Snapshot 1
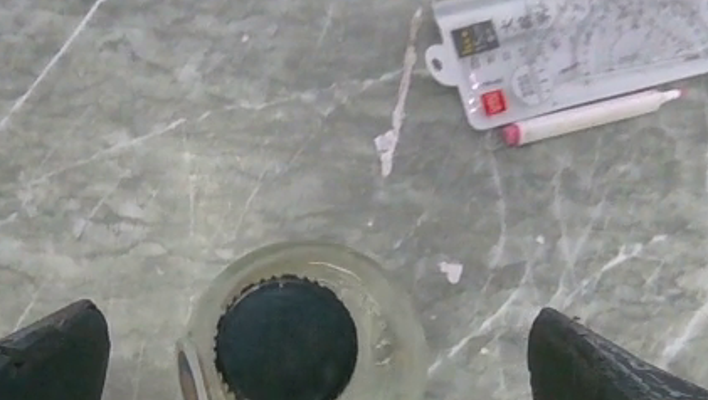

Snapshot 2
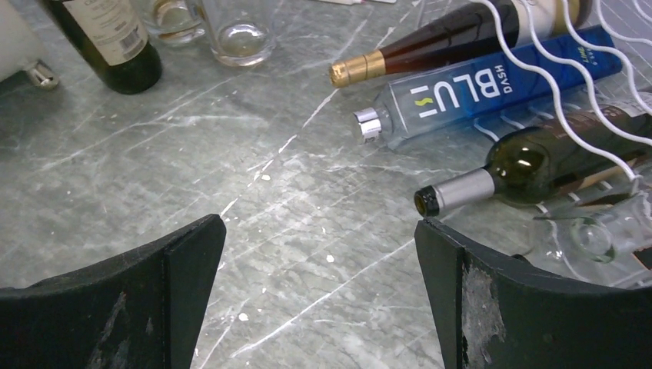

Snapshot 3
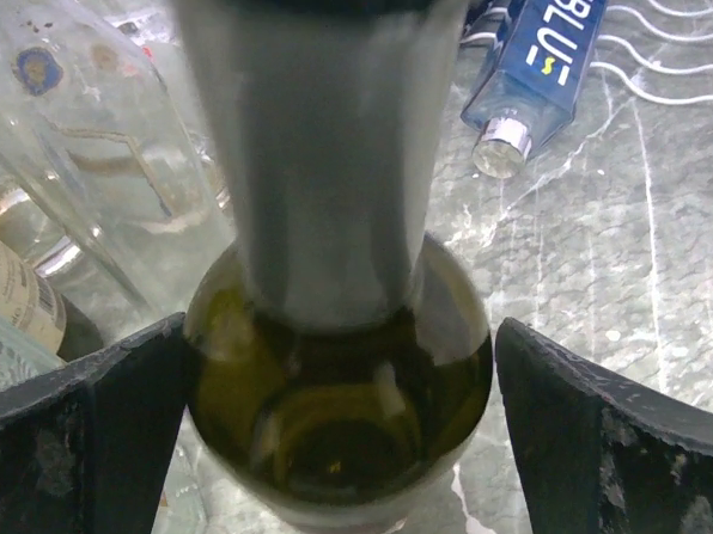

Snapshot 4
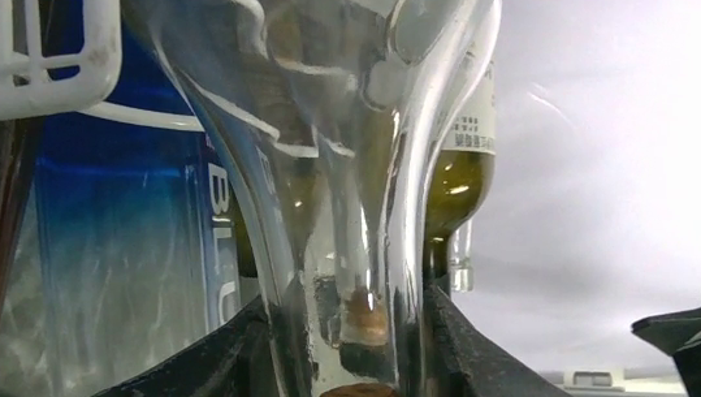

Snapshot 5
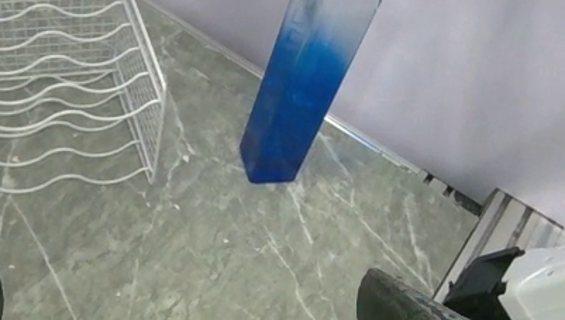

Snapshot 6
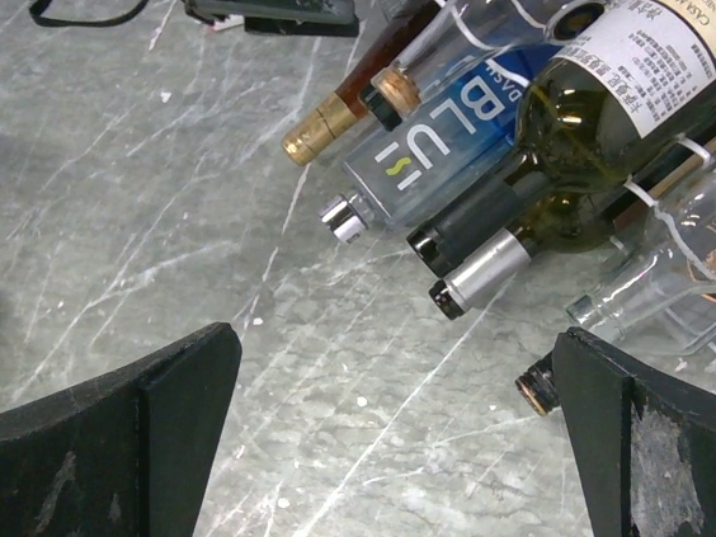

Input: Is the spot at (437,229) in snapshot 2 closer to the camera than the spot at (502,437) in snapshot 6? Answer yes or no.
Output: yes
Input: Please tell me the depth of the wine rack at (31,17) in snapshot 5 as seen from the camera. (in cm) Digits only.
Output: 81.1
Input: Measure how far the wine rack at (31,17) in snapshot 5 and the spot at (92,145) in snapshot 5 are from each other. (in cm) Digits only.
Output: 24.8
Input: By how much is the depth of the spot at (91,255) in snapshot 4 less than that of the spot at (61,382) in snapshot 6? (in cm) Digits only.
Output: 25.6
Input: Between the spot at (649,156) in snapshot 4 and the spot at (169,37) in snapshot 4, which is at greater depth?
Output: spot at (649,156) in snapshot 4
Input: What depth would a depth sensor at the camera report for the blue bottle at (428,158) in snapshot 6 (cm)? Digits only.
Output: 37.4
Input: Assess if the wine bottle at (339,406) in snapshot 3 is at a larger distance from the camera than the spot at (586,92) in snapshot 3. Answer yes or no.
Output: no
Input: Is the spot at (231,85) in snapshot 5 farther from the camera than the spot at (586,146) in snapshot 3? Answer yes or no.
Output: yes
